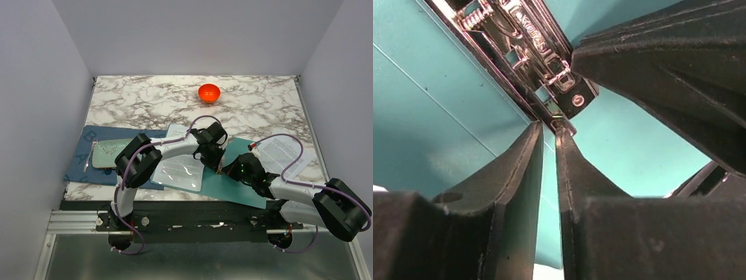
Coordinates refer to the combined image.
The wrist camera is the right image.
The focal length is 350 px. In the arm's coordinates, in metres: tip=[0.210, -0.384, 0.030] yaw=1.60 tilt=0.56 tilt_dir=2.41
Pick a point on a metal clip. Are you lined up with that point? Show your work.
Metal clip: at (496, 17)
Going straight down, the gripper lands at: (540, 127)
Offset right in the picture ~ -0.015 m
Offset up in the picture ~ 0.051 m
Picture right, in the arm's axes = (cos(yaw), sin(yaw)) = (cos(1.60), sin(1.60)) = (-0.029, 1.000)
Picture up, in the arm's axes = (-sin(yaw), cos(yaw)) = (-1.000, -0.029)
Move = offset right * picture right + offset up * picture up = -0.015 * (-0.029, 1.000) + 0.051 * (-1.000, -0.029) = (-0.051, -0.016) m
New position = tip + move = (0.210, -0.384) + (-0.051, -0.016) = (0.159, -0.400) m
Length of the move = sqrt((-0.051)**2 + (-0.016)**2) = 0.053 m
Lined up (within 0.02 m)? 0.053 >= 0.02, so no
